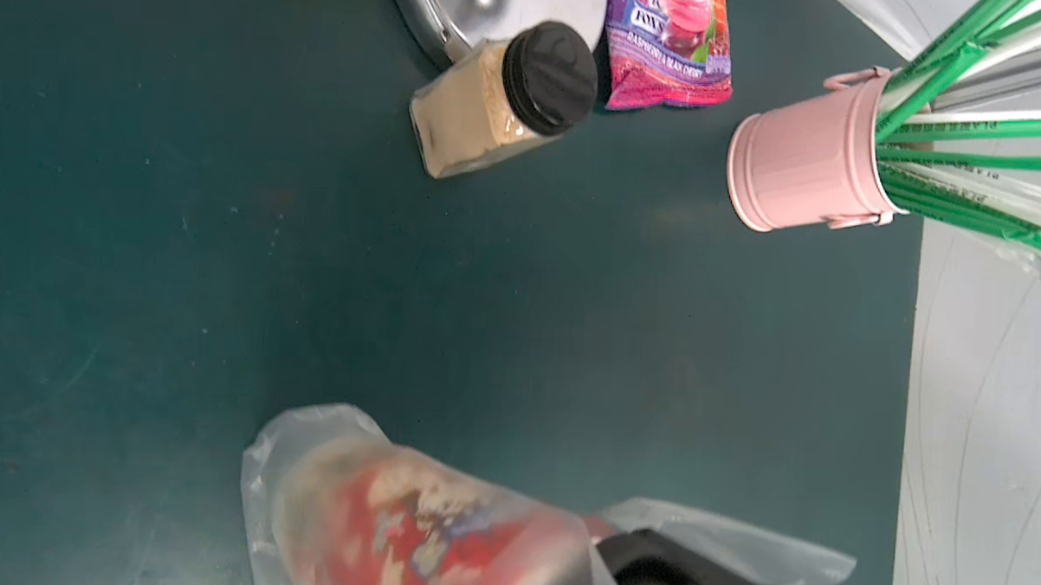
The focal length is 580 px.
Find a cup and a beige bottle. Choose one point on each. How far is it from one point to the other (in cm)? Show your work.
Cup: at (803, 176), depth ≈ 42.2 cm
Beige bottle: at (520, 89), depth ≈ 23.9 cm
Difference in the image plane ≈ 20.6 cm
Depth difference = 42.2 - 23.9 = 18.3 cm
Total distance = √(difference in the image plane² + depth difference²) = √(20.6² + 18.3²) = 27.6 cm
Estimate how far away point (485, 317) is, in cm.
35.2
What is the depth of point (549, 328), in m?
0.380
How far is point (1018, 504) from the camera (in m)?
0.626
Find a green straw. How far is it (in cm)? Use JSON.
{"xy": [913, 194], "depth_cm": 38.9}
